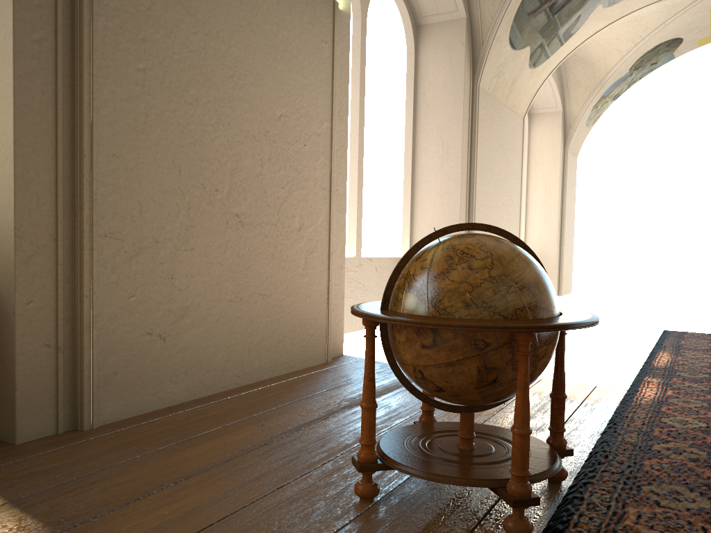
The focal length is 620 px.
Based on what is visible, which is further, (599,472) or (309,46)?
(309,46)

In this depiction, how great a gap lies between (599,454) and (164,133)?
383 cm

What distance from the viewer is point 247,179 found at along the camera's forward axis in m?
5.59

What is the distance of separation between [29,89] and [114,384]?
6.74 feet

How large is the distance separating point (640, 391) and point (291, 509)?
3.97 m

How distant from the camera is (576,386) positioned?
235 inches

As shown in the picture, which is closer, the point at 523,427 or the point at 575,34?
the point at 523,427

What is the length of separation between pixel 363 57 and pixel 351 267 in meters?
3.18

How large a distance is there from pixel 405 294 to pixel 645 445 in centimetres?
223

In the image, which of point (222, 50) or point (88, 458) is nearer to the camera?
point (88, 458)

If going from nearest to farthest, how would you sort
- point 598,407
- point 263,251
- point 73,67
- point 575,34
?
point 73,67 → point 598,407 → point 263,251 → point 575,34

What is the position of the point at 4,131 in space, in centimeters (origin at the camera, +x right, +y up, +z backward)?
(-220, 92, -385)

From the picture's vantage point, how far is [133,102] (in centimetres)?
446

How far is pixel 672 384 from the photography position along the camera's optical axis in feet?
19.8

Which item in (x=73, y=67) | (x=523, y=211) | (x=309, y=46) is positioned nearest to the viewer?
(x=73, y=67)

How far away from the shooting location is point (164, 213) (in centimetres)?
476

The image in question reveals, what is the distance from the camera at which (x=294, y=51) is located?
6.13 m

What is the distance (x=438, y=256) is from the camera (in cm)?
303

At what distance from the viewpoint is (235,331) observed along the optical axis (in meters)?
5.54

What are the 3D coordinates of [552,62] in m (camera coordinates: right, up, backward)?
(4.21, 4.63, -13.18)

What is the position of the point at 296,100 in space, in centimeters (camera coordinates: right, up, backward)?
(-60, 179, -618)

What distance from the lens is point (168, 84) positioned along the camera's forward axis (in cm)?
474

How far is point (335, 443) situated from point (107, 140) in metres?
2.60
